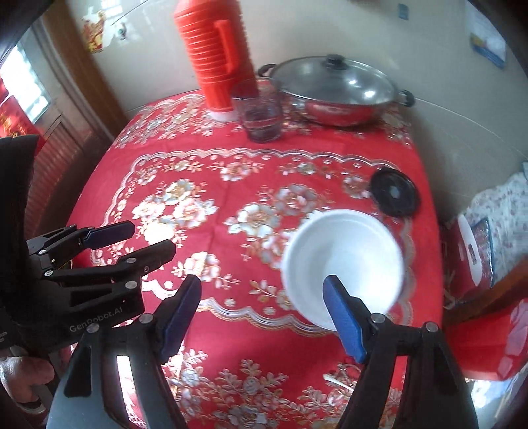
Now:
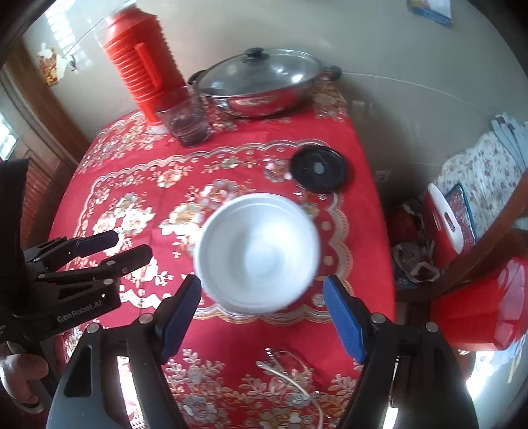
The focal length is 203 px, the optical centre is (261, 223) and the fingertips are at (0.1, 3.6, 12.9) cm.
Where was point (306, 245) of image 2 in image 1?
[390, 267]
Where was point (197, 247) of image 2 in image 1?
[287, 256]
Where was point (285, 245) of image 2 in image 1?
[369, 264]
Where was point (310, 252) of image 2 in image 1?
[395, 275]
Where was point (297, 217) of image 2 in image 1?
[386, 240]
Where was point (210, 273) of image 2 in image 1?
[296, 284]
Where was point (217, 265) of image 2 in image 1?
[302, 277]
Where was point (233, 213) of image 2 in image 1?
[324, 225]
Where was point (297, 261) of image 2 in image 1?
[377, 281]
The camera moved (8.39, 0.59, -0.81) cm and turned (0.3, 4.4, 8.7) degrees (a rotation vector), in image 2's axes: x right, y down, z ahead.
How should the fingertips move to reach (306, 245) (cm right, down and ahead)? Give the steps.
Same point in image 1: (390, 267)
Lens distortion: too large to triangulate
Depth by eye ≈ 19.7 cm
Right of the camera = (x - centre x) · depth / focal length = (306 - 261) · 19.7 / 203 = 4.4 cm
Down from the camera = (y - centre y) · depth / focal length = (245 - 223) · 19.7 / 203 = 2.1 cm
From the fingertips = (right, down, depth) - fingertips = (4.4, 2.1, 19.7) - (0.1, 3.6, 12.9) = (4.3, -1.5, 6.8) cm
Between the fingers? no
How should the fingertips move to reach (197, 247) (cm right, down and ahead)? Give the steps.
Same point in image 1: (287, 256)
Lens distortion: small
With the camera's turn undone = (287, 256) rotated by (-0.3, -4.4, -8.7) degrees = (276, 254)
Disparity in x = 276 - 197 = 79 px
Pixels from centre = 276 - 261 = 15 px
Depth = (focal length · move right - pixels from centre · move ahead) / disparity = (203 · 8.39 - 15 · (-0.81)) / 79 = (1703.17 - (-12.15)) / 79 = 1715.32 / 79 = 21.7 cm
Right of the camera ≈ -7.1 cm
Down from the camera ≈ 2.7 cm
From the fingertips = (right, down, depth) - fingertips = (-7.1, 2.7, 21.7) - (0.1, 3.6, 12.9) = (-7.2, -0.9, 8.8) cm
Between the fingers? no
